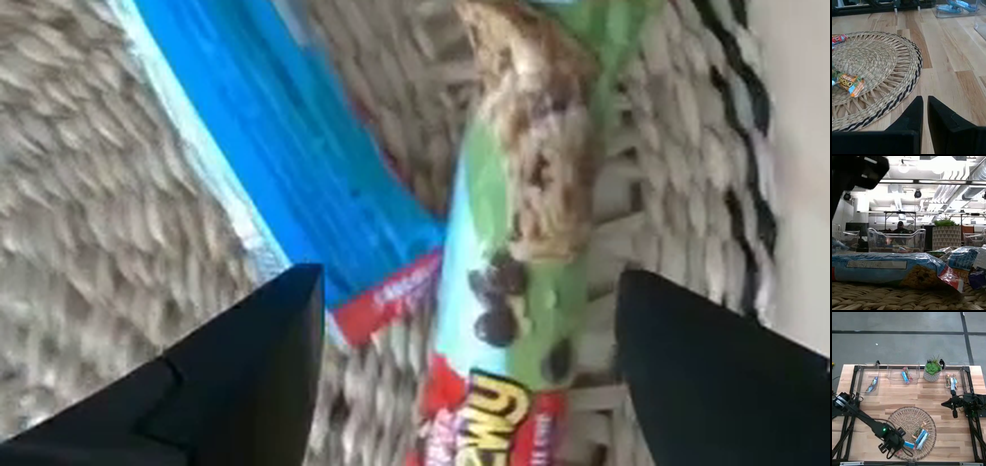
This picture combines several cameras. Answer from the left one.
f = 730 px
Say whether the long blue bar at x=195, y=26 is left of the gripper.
Yes

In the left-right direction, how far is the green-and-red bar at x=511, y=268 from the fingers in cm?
right: 0.6

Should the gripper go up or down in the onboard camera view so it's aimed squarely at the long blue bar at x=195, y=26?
up

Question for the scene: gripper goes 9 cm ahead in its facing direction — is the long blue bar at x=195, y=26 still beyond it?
No

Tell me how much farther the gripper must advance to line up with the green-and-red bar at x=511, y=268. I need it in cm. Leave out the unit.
2.1

